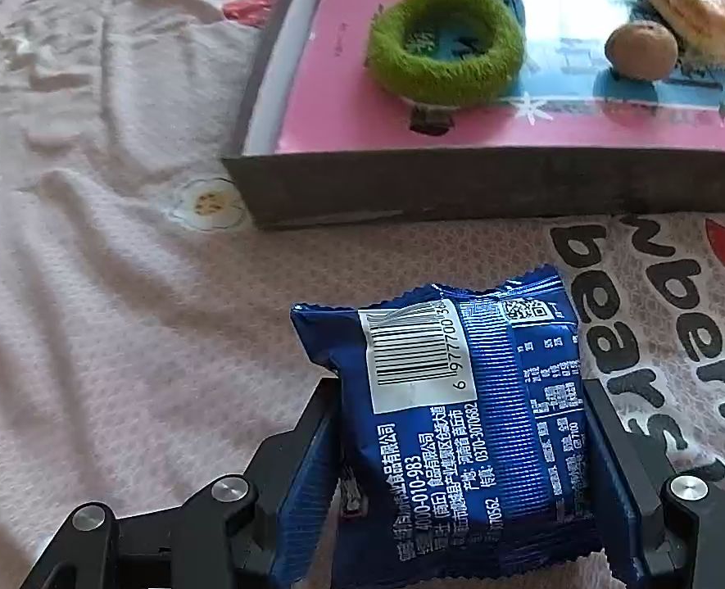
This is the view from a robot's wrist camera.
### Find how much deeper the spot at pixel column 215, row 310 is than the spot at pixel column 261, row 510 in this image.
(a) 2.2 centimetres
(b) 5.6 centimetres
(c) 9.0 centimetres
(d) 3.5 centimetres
(c) 9.0 centimetres

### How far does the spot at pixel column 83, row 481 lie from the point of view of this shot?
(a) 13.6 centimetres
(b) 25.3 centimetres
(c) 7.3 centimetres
(a) 13.6 centimetres

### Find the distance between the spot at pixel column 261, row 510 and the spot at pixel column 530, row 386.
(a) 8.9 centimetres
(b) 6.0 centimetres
(b) 6.0 centimetres

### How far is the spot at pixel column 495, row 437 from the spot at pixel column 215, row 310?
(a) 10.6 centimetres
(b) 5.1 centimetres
(a) 10.6 centimetres

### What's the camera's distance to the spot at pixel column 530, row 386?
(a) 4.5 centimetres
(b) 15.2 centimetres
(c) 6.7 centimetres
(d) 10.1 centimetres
(d) 10.1 centimetres

